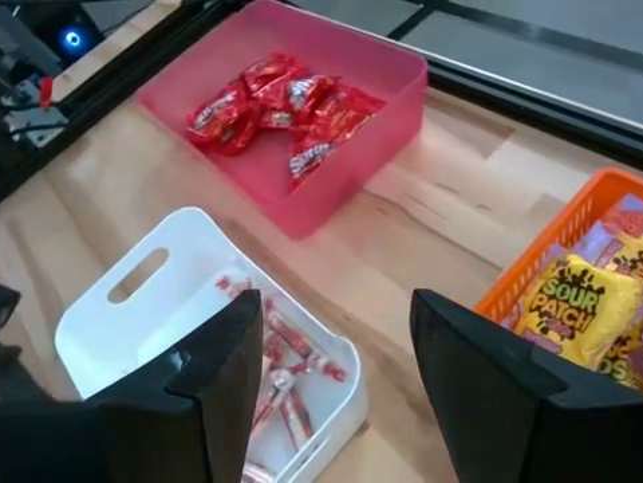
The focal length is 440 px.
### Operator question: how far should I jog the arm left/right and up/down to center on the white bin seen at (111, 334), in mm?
left: 164 mm; down: 134 mm

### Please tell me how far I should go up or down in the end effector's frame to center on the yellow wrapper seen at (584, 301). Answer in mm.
down: 56 mm

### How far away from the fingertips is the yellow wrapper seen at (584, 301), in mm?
approx. 183 mm

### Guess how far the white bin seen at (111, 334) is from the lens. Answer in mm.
approx. 340 mm

